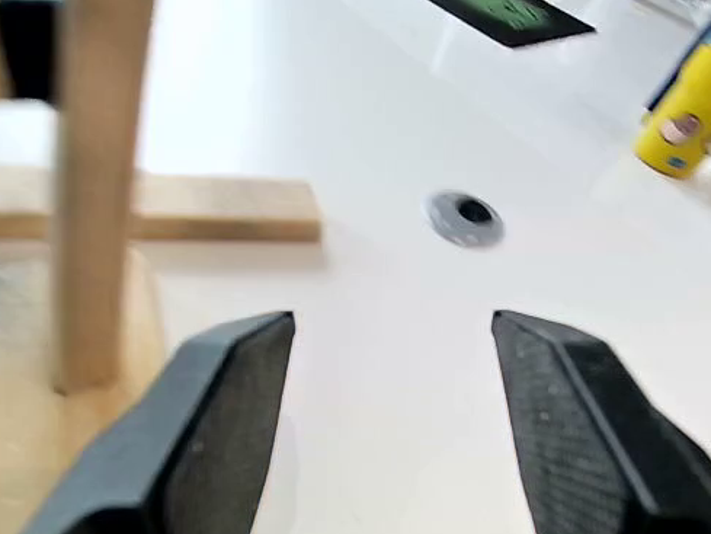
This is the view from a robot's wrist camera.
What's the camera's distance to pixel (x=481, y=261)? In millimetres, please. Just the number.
283

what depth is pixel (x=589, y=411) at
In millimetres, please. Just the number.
58

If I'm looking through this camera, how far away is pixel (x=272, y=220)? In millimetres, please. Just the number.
239

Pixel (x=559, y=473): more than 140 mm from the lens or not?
No

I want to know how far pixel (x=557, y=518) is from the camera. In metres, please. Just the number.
0.064

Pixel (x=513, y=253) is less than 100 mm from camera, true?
No

